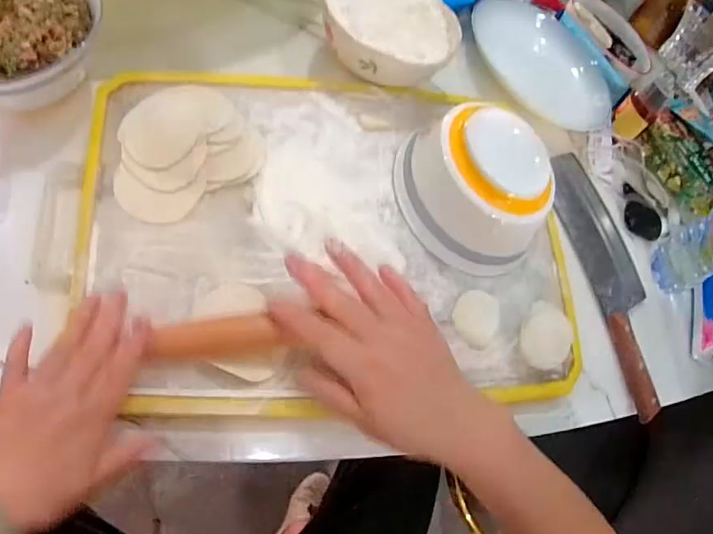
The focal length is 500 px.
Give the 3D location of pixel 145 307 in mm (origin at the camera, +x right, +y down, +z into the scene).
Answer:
(-147, 29, 330)

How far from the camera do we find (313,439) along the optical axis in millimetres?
352

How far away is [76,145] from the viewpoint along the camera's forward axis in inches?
14.81

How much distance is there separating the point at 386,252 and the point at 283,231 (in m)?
0.085

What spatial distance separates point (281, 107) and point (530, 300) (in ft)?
0.917

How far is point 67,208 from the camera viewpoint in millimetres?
351

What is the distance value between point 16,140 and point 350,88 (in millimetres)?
318

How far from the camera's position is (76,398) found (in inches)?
10.53

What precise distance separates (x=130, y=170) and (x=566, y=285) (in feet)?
1.340

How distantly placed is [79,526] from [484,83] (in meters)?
0.694

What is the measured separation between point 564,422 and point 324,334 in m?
0.273

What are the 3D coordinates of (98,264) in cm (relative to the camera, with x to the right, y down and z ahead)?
(-18.5, -0.2, 33.0)

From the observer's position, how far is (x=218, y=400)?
32.8 centimetres

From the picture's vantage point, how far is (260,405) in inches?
13.27

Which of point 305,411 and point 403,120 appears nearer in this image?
point 305,411

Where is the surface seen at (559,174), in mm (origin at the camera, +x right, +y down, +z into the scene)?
(238, -99, 533)

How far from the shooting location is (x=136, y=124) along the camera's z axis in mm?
378

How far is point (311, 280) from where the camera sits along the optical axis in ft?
1.092

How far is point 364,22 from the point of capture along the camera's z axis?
0.431m
